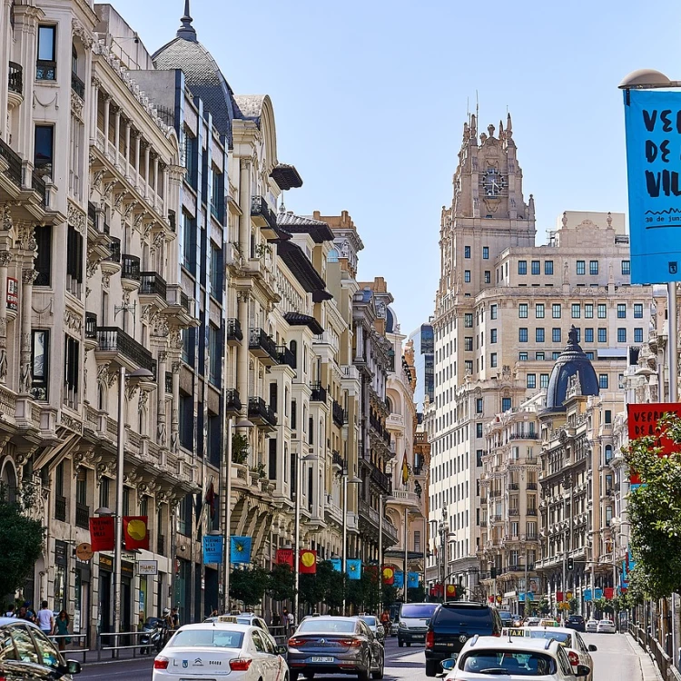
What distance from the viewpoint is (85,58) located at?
5038 centimetres

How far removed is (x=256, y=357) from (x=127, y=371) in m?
22.4

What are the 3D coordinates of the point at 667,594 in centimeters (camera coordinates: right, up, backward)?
(652, -506, -3234)

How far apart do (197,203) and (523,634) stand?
130 feet

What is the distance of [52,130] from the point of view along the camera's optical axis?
1893 inches

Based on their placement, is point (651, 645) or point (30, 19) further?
point (651, 645)

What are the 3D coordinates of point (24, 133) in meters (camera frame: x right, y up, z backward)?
(-8.97, 5.88, -46.00)

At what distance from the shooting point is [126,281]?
5616 centimetres

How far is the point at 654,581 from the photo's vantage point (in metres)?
30.9

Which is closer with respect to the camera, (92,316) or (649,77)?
(649,77)

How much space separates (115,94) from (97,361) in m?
9.21

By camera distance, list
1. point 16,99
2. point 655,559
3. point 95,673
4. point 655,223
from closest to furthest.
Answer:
1. point 655,223
2. point 655,559
3. point 95,673
4. point 16,99

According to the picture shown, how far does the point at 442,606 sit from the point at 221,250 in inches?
1200

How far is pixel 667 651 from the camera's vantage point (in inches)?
1719

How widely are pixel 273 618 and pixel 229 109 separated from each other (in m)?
23.7

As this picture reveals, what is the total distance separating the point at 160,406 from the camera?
2368 inches

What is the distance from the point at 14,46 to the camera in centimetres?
4641

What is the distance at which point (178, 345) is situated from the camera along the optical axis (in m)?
62.8

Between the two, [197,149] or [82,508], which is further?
[197,149]

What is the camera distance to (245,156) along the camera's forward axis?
249ft

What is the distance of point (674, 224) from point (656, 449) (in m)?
6.28

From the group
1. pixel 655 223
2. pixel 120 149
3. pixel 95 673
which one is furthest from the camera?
pixel 120 149

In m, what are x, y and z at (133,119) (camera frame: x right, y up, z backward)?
(-7.27, 7.78, -57.12)
